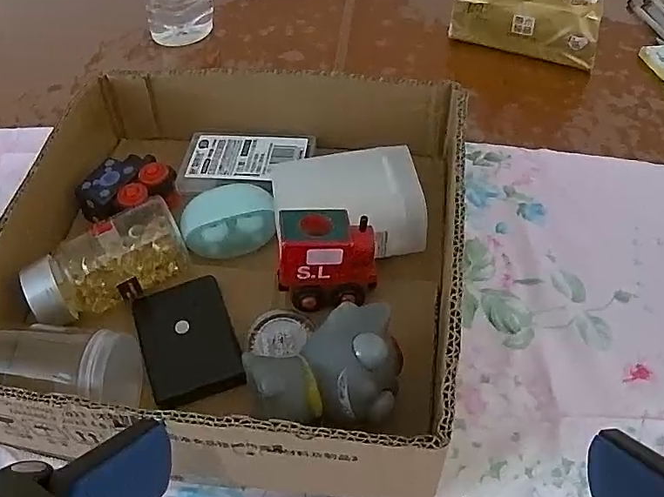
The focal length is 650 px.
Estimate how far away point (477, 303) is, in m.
0.382
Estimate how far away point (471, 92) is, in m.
0.512
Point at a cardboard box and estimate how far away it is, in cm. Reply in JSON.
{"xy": [125, 113], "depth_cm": 42.6}
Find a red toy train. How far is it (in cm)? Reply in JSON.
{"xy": [328, 266], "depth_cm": 32.5}
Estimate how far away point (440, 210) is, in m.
0.408
